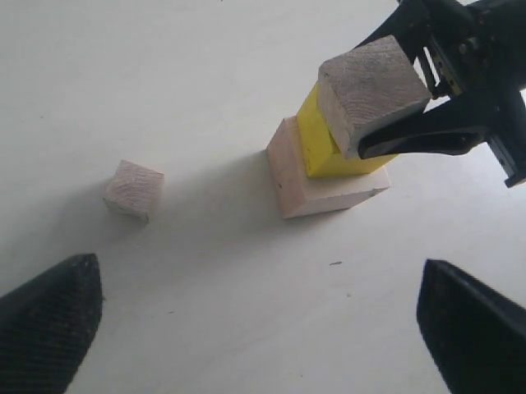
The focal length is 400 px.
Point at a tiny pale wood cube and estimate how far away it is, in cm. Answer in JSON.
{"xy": [134, 189], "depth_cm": 34.7}
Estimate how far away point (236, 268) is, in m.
0.384
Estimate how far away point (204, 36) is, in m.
0.453
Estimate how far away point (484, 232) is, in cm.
45.3
